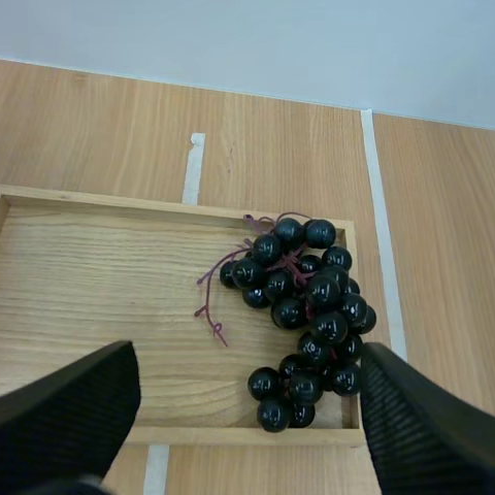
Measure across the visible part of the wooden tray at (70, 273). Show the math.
Real size: about 15.7 cm
Edge pixels: (153, 443), (176, 204)
Size in pixels = sqrt((176 - 153)^2 + (443 - 204)^2) = 240 px
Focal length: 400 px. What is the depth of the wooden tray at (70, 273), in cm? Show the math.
Depth = focal length * real size / size in pixels = 400 * 15.7 / 240 = 26.2 cm
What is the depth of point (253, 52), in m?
0.350
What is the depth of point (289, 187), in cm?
34.7
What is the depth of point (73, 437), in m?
0.084
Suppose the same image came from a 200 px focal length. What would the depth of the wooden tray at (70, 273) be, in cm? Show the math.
Depth = focal length * real size / size in pixels = 200 * 15.7 / 240 = 13.1 cm
